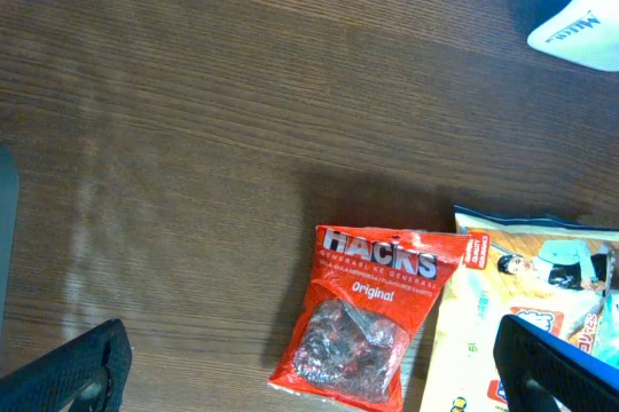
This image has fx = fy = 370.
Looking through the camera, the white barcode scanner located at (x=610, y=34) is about 9.7 in away.
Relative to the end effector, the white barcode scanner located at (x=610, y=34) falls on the right.
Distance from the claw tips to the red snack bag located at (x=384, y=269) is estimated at 7.4 in.
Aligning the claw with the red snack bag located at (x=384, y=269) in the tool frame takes 2.0 in right and 3.6 in down.
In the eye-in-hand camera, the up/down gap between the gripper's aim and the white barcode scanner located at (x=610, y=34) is 2.7 in up.
